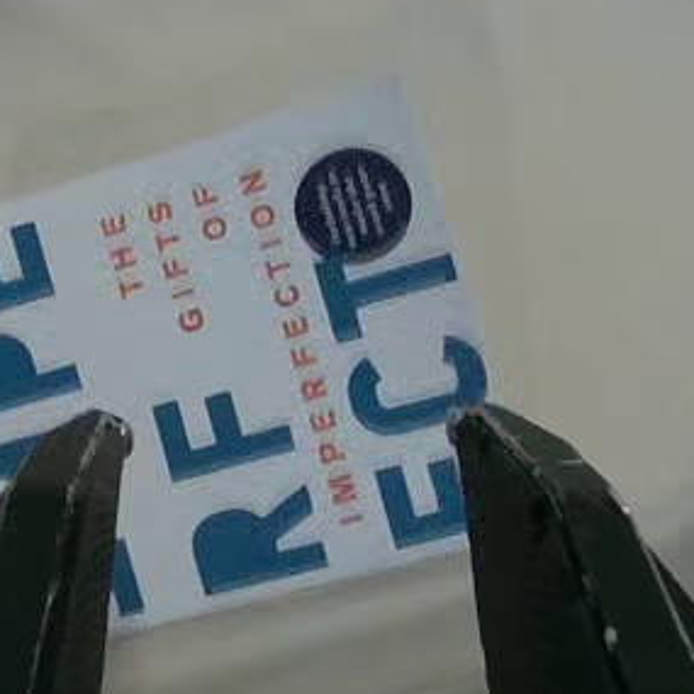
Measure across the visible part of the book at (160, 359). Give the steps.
Actual size ≈ 14.5 cm
Edge pixels: (102, 174), (236, 601)
Size in the image = √((236 - 102)² + (601 - 174)²) = 448 px
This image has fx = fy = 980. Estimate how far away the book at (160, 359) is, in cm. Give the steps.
Distance = focal length × actual size / size in the image = 980 × 14.5 / 448 = 31.7 cm
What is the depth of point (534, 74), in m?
0.365
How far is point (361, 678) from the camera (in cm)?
33.3
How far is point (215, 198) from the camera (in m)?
0.316
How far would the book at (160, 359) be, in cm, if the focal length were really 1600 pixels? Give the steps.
Distance = focal length × actual size / size in the image = 1600 × 14.5 / 448 = 51.8 cm
